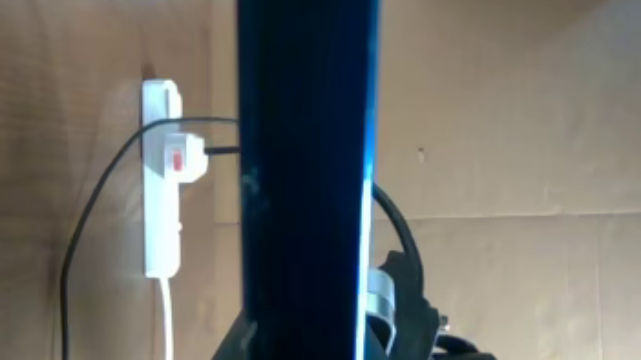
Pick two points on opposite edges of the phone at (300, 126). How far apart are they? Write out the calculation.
Real size ~ 1.1 cm
Edge pixels: (240, 126), (367, 126)
Apparent size = 367 - 240 = 127 px
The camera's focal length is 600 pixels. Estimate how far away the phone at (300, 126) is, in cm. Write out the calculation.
Depth = focal length * real size / apparent size = 600 * 1.1 / 127 = 5.2 cm
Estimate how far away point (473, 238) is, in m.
1.001
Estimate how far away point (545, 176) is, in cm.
99.4
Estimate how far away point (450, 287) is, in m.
1.002
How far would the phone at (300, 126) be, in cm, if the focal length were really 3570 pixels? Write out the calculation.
Depth = focal length * real size / apparent size = 3570 * 1.1 / 127 = 30.9 cm
